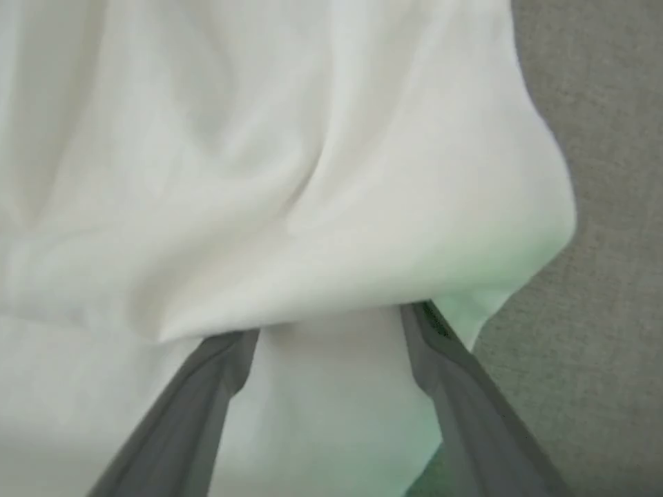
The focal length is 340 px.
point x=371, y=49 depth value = 9.1cm
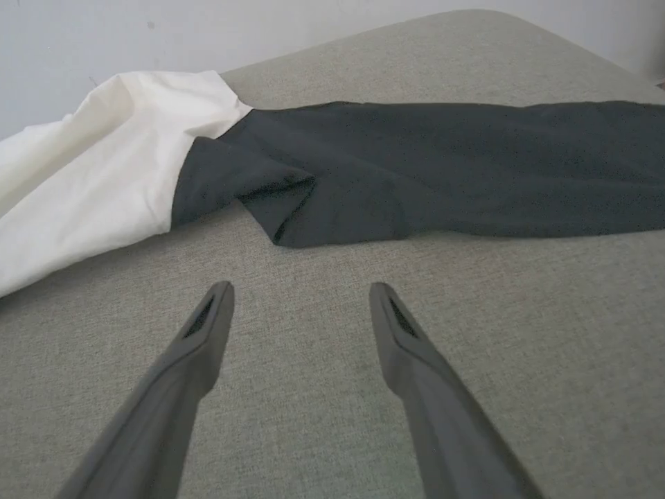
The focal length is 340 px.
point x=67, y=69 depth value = 47.7cm
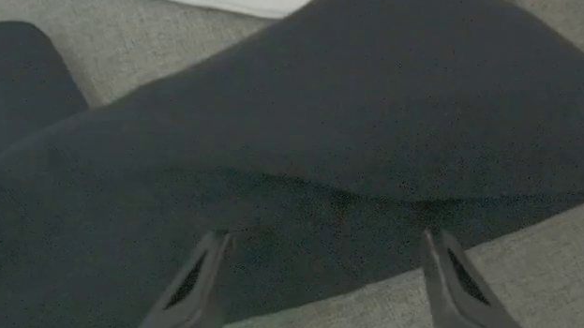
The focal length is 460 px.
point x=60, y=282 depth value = 13.9cm
